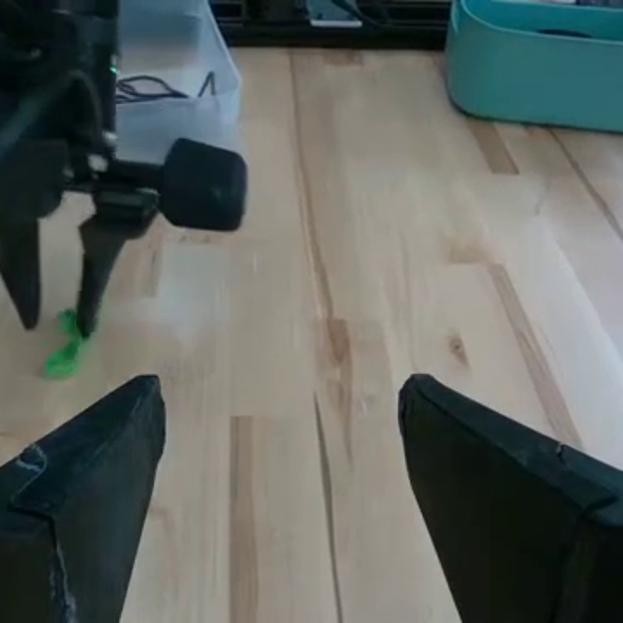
you're the gripper. is the teal basket at 592,68 less than 1 meter from your fingertips? Answer yes or no. yes
